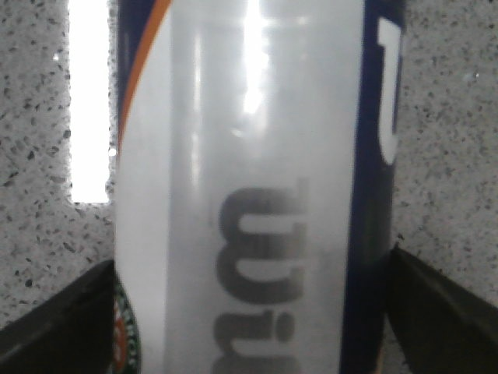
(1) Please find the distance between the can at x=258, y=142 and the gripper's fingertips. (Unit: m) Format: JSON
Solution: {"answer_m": 0.061}
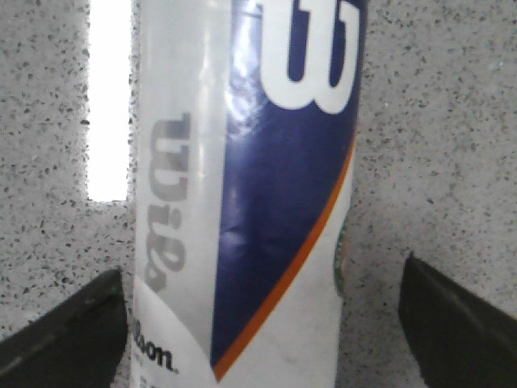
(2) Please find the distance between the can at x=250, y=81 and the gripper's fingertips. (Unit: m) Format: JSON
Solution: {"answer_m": 0.064}
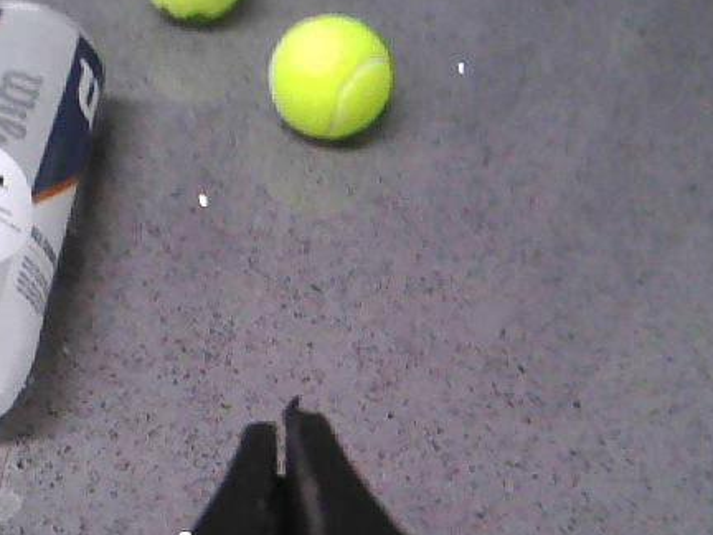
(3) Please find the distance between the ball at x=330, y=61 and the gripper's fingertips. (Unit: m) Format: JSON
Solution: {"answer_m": 0.332}
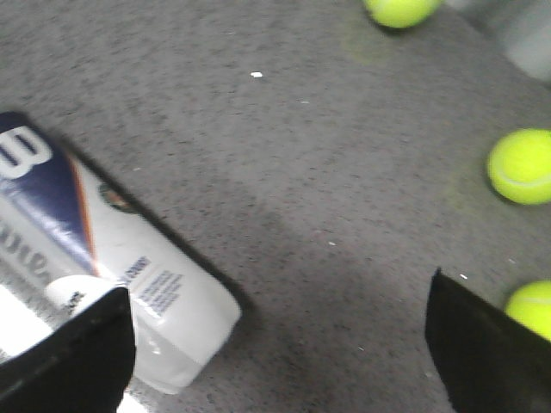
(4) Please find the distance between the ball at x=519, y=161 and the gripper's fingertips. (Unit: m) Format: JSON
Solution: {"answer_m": 0.328}
